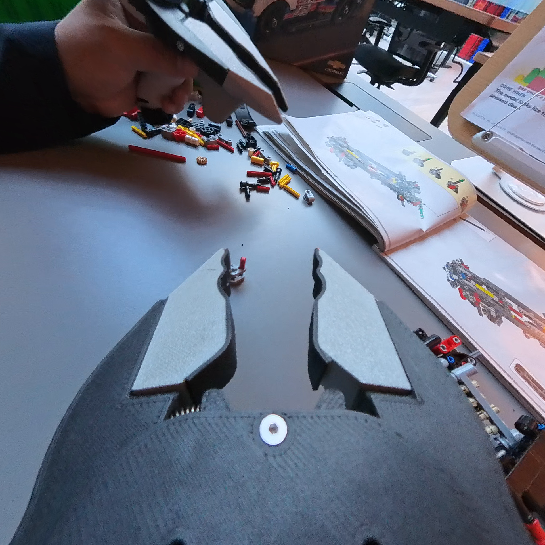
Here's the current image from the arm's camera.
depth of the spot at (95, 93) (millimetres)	213
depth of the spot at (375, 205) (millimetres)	263
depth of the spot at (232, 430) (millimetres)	49
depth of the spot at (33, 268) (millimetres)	168
